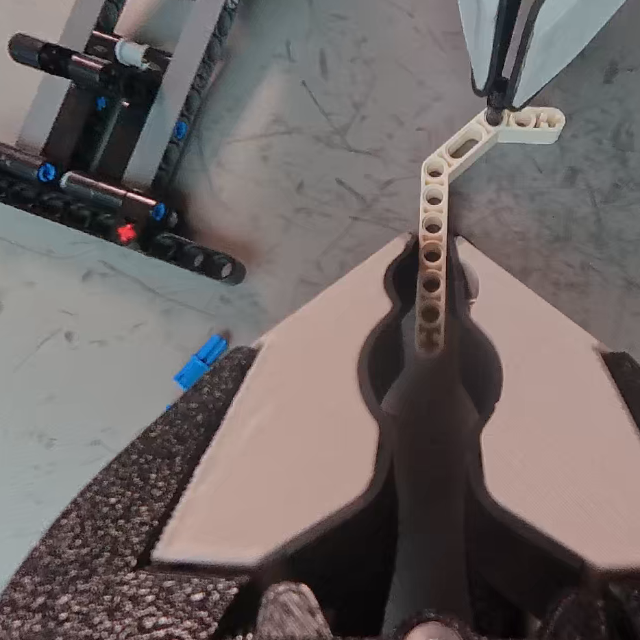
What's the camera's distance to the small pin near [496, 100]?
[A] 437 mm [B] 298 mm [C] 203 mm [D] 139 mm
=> [D] 139 mm
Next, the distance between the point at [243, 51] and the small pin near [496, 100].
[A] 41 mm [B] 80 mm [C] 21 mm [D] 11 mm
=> [B] 80 mm
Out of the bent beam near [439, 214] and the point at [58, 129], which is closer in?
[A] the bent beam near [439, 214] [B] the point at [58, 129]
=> [A] the bent beam near [439, 214]
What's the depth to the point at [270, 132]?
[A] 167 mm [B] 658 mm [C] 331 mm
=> [A] 167 mm
